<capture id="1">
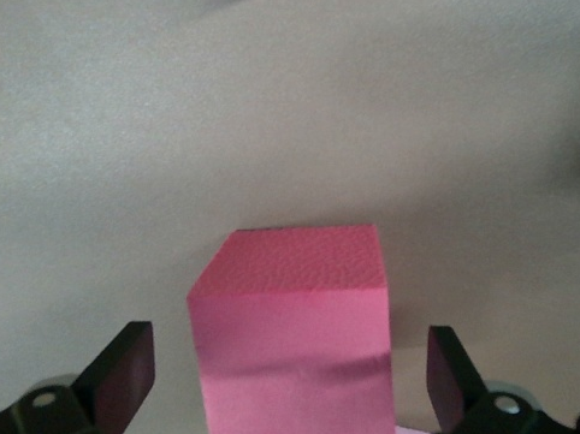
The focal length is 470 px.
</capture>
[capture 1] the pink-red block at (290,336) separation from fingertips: 0.034 m.
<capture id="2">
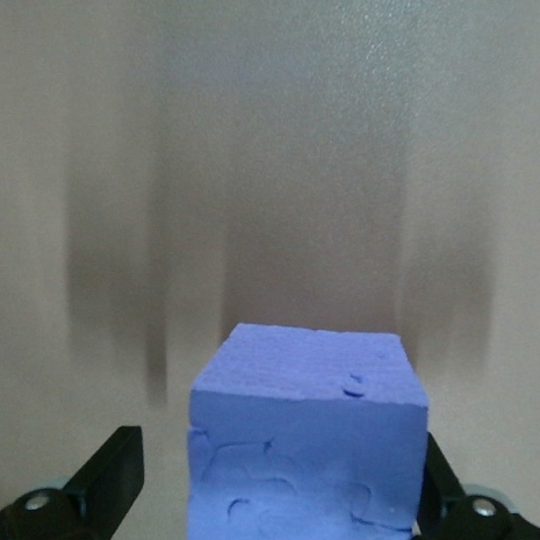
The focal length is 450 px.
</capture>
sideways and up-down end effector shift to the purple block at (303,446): Right 0.010 m, up 0.027 m.
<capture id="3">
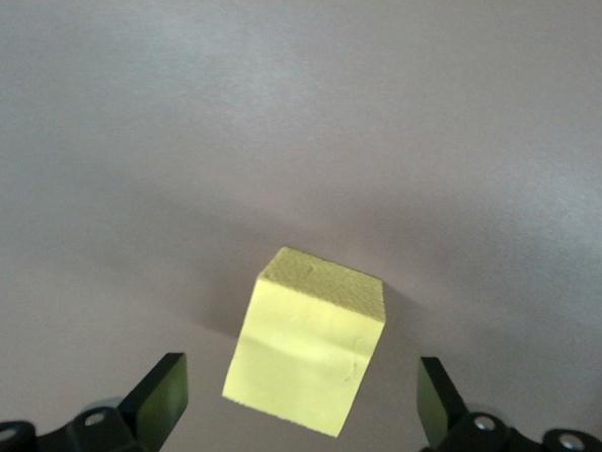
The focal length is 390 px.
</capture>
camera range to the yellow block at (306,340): 0.175 m.
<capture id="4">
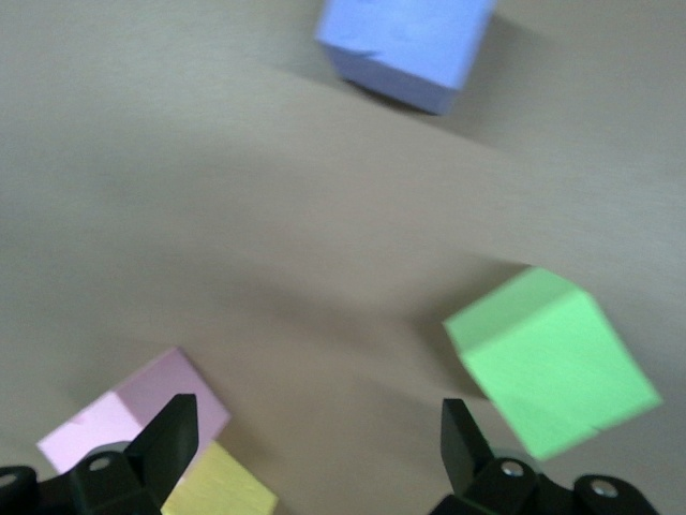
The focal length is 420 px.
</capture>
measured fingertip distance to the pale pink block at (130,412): 0.112 m.
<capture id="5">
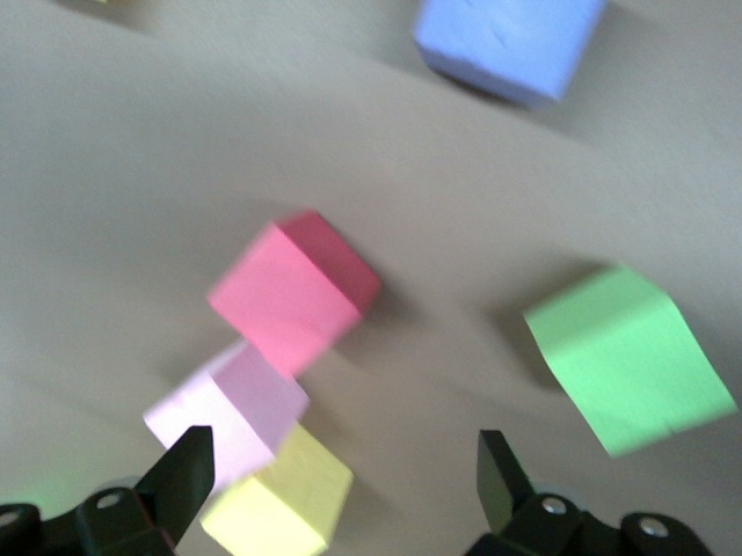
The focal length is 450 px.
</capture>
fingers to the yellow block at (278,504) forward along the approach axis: 0.091 m.
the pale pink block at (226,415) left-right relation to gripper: Left.
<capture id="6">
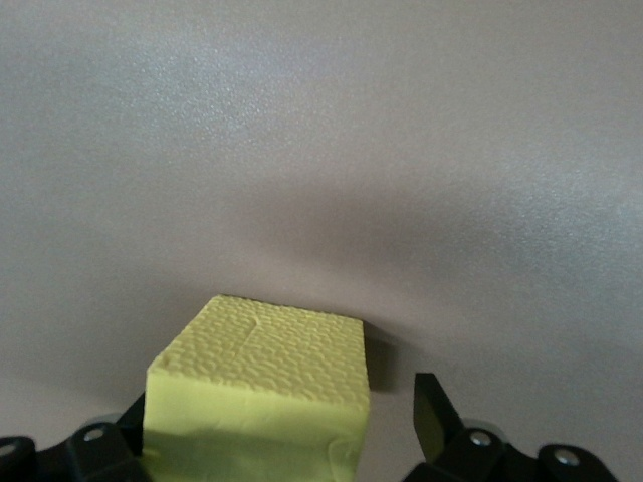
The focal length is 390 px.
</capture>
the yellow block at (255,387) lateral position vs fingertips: Left 0.007 m.
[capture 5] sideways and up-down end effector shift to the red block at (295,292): Left 0.028 m, up 0.052 m.
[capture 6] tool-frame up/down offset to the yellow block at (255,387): Up 0.031 m.
